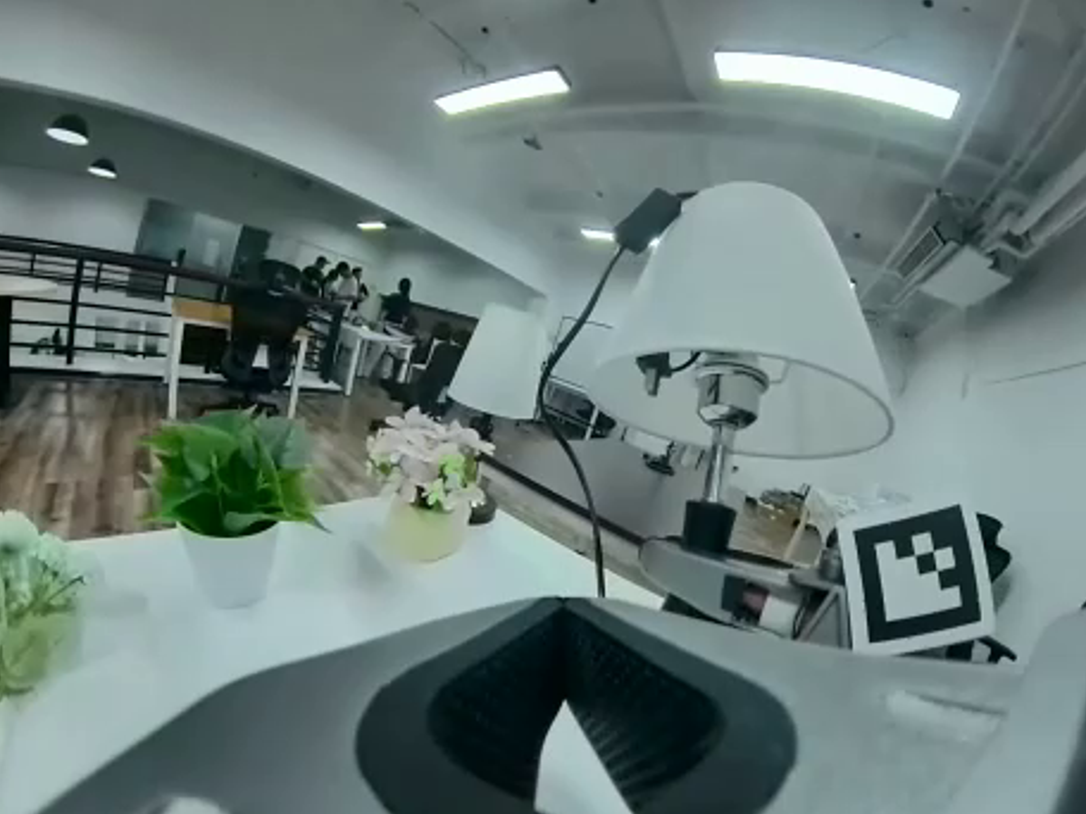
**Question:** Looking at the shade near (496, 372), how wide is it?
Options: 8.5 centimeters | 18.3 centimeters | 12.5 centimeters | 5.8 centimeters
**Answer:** 12.5 centimeters

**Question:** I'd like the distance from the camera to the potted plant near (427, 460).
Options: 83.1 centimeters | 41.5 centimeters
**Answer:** 41.5 centimeters

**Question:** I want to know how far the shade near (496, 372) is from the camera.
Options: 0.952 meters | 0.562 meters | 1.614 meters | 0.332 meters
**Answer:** 0.562 meters

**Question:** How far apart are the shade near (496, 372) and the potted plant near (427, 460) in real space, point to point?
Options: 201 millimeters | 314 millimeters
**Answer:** 201 millimeters

